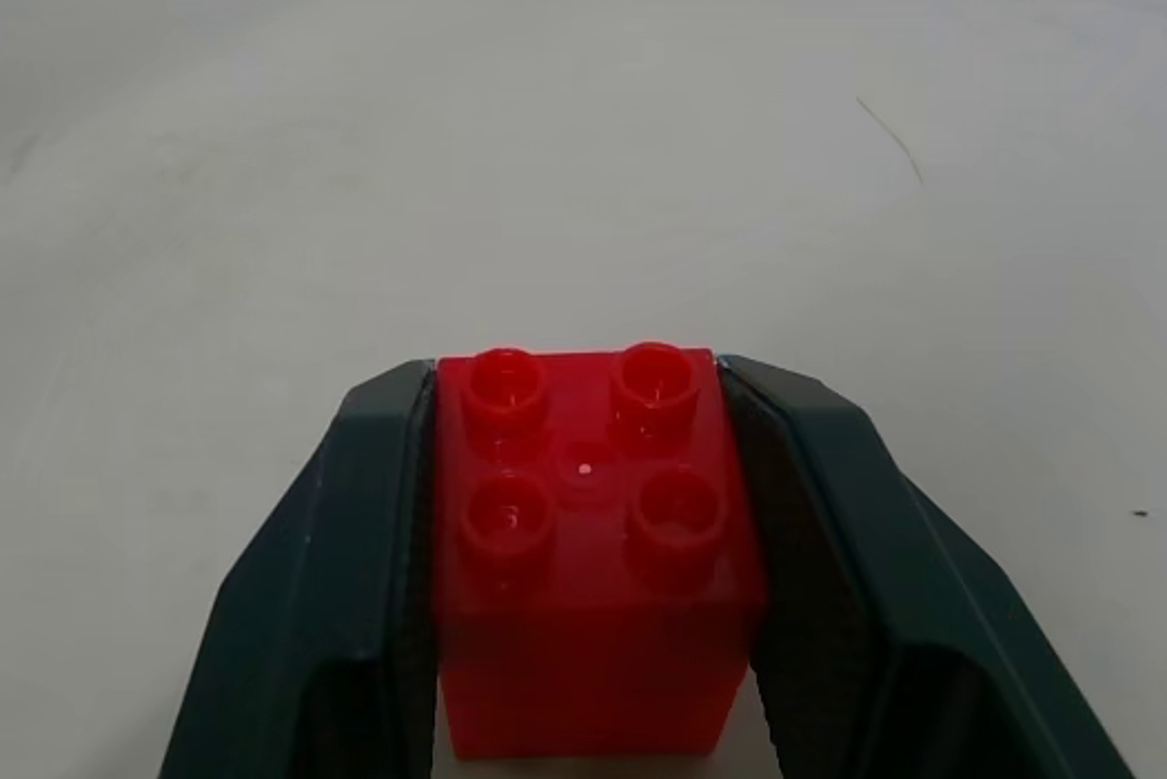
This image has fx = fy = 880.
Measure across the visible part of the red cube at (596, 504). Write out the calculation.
Physical size ≈ 4.3 cm
Opposite edges: (592, 353), (603, 754)
Apparent size = √((603 − 592)² + (754 − 353)²) = 401 px
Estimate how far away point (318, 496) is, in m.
0.068
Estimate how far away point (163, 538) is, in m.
0.117
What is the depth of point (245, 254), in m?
0.158
